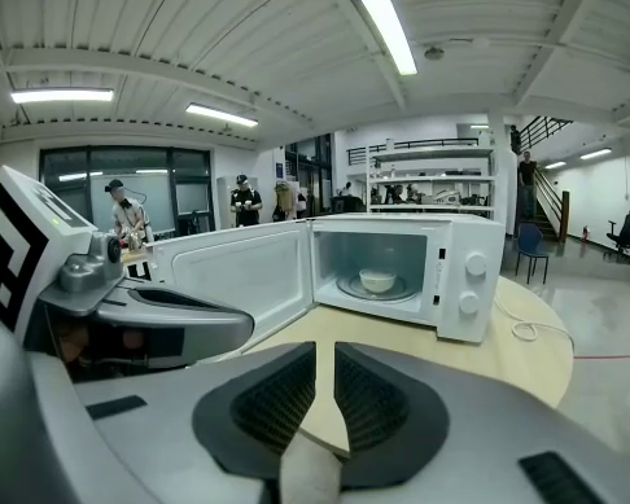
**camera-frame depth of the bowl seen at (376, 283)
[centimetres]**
approx. 49.0 cm

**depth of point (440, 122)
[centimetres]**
approx. 371.9 cm

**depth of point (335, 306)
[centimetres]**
approx. 56.7 cm

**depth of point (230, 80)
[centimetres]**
approx. 206.4 cm

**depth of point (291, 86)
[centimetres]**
approx. 236.6 cm

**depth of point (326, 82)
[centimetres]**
approx. 228.0 cm

